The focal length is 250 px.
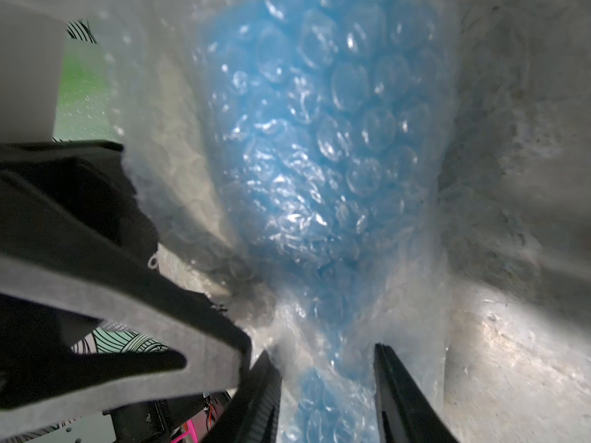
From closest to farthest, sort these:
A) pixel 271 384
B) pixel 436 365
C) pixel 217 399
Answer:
pixel 271 384 < pixel 436 365 < pixel 217 399

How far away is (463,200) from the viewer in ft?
0.32

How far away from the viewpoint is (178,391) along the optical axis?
90 mm

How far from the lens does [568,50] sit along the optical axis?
0.07 metres

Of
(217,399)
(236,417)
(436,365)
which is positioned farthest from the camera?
(217,399)

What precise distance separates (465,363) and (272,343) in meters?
0.09

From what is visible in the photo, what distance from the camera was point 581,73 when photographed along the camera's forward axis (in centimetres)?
6.7

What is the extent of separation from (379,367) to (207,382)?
0.190 ft

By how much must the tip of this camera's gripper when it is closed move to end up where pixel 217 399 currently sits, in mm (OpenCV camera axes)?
(-132, 212, 315)

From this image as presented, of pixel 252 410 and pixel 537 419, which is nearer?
pixel 252 410

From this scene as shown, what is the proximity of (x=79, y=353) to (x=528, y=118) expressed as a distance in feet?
0.55

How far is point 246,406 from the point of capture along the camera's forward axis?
70 millimetres

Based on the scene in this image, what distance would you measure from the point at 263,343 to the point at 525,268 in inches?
4.12

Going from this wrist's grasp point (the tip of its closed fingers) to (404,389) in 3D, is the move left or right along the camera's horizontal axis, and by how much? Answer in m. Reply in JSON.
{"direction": "right", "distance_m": 0.020}

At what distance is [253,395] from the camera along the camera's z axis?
0.241 ft

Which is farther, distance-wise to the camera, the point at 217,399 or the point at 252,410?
the point at 217,399

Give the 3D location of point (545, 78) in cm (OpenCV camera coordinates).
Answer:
(8.3, -4.4, 7.3)

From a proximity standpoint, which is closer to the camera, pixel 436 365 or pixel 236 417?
pixel 236 417

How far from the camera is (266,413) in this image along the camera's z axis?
0.08 metres

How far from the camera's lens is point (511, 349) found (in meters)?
0.09

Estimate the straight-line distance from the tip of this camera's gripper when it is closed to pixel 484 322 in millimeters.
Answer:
72

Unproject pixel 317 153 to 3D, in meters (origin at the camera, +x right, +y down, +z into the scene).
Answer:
(0.006, -0.016, 0.063)

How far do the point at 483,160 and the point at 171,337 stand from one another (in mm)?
123

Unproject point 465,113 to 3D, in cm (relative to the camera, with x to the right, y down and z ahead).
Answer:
(6.8, -4.0, 9.2)

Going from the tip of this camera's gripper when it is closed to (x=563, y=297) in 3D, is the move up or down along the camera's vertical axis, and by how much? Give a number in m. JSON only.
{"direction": "up", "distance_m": 0.024}

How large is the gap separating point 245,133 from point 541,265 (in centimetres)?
11.1

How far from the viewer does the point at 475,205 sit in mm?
95
